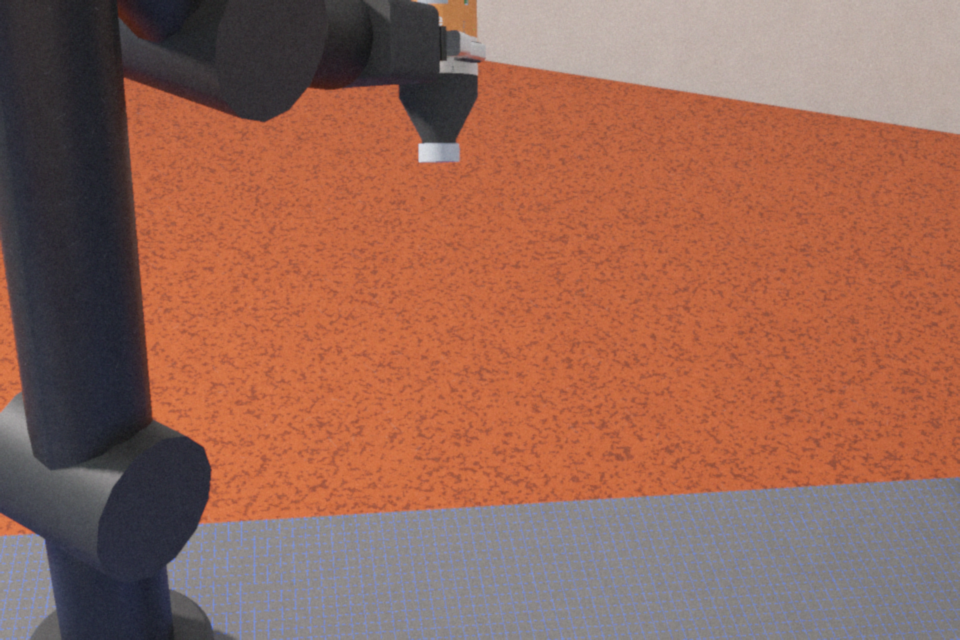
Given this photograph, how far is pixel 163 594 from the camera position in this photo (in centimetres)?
92.4

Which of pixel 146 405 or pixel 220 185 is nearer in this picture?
pixel 146 405

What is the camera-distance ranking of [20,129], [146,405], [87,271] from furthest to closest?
[146,405]
[87,271]
[20,129]

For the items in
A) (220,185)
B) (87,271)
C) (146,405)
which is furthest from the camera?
(220,185)

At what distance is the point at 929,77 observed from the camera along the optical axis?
130.90 inches

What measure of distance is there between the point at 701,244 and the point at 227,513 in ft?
3.941

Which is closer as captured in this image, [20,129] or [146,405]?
[20,129]

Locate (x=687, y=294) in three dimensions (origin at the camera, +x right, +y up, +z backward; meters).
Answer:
(0.395, 0.049, -2.696)

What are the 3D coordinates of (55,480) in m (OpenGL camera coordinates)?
(-0.250, -0.095, -0.835)

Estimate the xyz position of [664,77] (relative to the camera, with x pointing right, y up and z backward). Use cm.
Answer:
(45.9, 60.4, -352.7)

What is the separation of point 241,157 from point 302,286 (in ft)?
1.885

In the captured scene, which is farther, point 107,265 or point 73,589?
point 73,589

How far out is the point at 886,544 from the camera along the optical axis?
3.696ft

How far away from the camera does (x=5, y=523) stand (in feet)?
6.801

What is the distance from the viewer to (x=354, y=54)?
2.968 feet

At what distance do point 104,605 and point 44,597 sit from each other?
175mm

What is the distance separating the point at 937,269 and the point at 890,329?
0.900 feet

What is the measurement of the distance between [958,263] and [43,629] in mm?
2276

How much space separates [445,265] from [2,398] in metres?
0.867

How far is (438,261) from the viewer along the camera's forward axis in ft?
9.080

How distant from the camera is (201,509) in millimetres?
897

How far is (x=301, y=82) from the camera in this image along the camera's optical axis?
839 mm

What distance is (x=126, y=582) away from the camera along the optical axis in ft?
2.811
